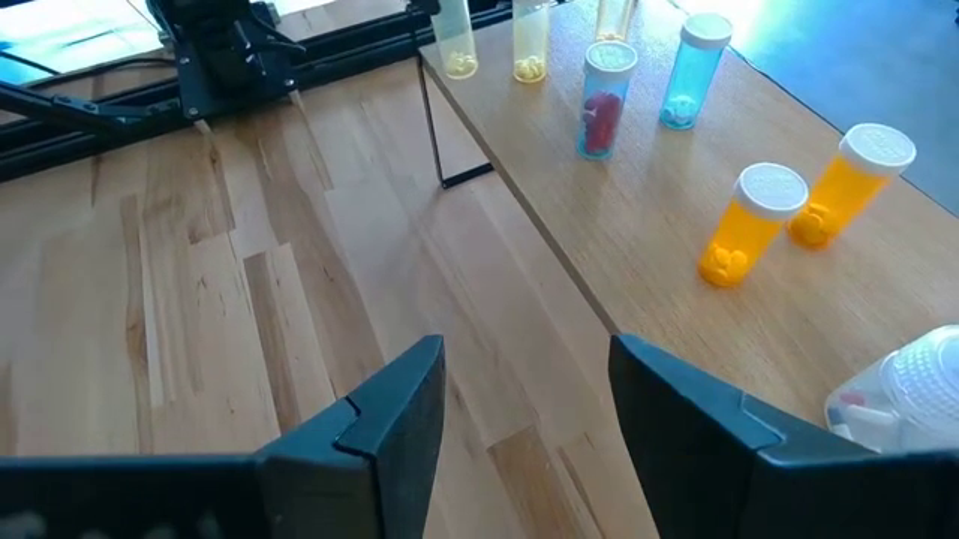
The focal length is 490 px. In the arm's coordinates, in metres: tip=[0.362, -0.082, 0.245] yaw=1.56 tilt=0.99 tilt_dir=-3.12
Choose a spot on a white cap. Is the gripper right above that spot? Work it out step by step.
White cap: at (877, 148)
Spot straight below the gripper: (528, 530)
Gap right in the image ≈ 0.151 m
Gap up in the image ≈ 0.112 m
Image right, in the arm's axes = (cos(yaw), sin(yaw)) = (cos(1.56), sin(1.56)) = (0.011, 1.000)
Image up, in the arm's axes = (-sin(yaw), cos(yaw)) = (-1.000, 0.011)
Move = gap right · image right + gap up · image up = 0.151 · (0.011, 1.000) + 0.112 · (-1.000, 0.011) = (-0.110, 0.152) m
Goal = tip + move = (0.362, -0.082) + (-0.110, 0.152) = (0.252, 0.070) m
Length of the move = √((-0.110)² + 0.152²) = 0.188 m
Lined up (within 0.02 m)? 0.188 ≥ 0.02, so no
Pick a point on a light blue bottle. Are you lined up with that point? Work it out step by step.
Light blue bottle: at (708, 29)
Spot straight below the gripper: (528, 530)
Gap right in the image ≈ 0.104 m
Gap up in the image ≈ 0.204 m
Image right, in the arm's axes = (cos(yaw), sin(yaw)) = (cos(1.56), sin(1.56)) = (0.011, 1.000)
Image up, in the arm's axes = (-sin(yaw), cos(yaw)) = (-1.000, 0.011)
Move = gap right · image right + gap up · image up = 0.104 · (0.011, 1.000) + 0.204 · (-1.000, 0.011) = (-0.203, 0.106) m
Goal = tip + move = (0.362, -0.082) + (-0.203, 0.106) = (0.159, 0.024) m
Length of the move = √((-0.203)² + 0.106²) = 0.229 m
Lined up (within 0.02 m)? 0.229 ≥ 0.02, so no
